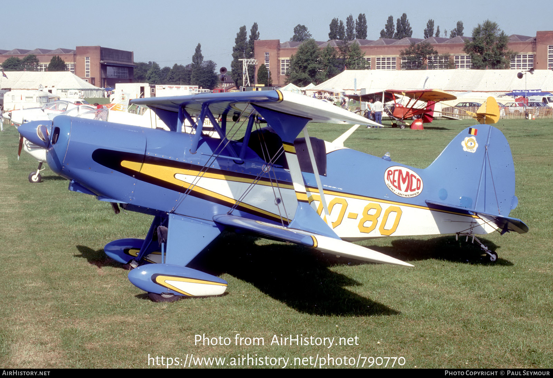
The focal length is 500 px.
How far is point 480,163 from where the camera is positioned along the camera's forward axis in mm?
6918

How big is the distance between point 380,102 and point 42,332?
3206 centimetres

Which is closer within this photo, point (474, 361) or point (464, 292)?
point (474, 361)

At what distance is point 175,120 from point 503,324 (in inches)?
197

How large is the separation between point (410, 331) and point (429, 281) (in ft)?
5.10

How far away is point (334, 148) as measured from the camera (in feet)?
20.9

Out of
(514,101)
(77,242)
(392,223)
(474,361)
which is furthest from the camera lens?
(514,101)

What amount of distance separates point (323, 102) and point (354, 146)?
15528mm

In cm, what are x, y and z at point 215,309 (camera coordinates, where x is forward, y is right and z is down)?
(525, -65, 126)

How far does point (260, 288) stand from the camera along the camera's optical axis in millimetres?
5934

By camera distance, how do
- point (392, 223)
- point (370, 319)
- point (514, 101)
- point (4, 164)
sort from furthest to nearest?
1. point (514, 101)
2. point (4, 164)
3. point (392, 223)
4. point (370, 319)

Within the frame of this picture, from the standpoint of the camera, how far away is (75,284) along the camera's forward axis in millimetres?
5902

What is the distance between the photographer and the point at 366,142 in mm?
21766

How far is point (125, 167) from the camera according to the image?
5.60m

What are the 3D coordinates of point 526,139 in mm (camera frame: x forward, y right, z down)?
(22969, 11487, -2281)

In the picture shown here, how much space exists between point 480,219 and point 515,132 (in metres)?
22.3

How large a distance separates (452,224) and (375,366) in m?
3.22

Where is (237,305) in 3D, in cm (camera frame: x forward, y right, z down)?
(537, -42, 125)

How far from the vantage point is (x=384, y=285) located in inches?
237

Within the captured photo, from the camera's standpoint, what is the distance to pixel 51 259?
6805mm

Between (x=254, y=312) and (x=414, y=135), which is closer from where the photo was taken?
(x=254, y=312)

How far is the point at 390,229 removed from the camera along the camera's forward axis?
6.47 m

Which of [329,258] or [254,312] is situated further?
[329,258]
